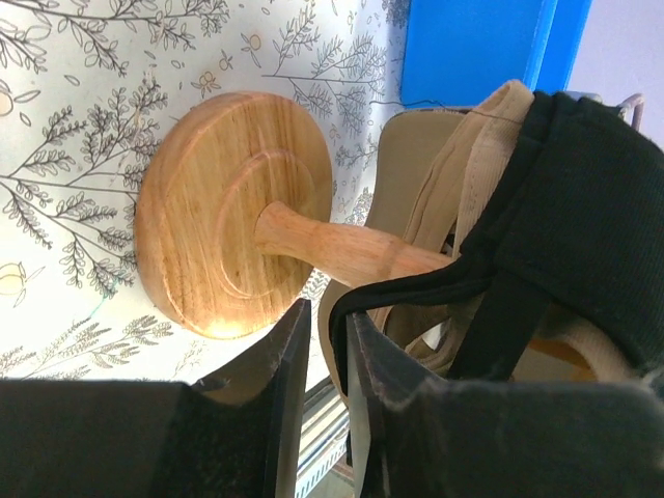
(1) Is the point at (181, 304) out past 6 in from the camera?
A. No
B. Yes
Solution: B
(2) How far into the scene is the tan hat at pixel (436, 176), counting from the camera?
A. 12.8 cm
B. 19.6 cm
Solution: B
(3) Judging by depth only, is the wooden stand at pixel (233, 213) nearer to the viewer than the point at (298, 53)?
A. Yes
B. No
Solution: A
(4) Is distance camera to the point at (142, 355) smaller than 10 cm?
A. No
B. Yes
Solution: A
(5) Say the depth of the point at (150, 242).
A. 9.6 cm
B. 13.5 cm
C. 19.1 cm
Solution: C
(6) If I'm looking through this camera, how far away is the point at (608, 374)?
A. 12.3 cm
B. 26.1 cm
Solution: A
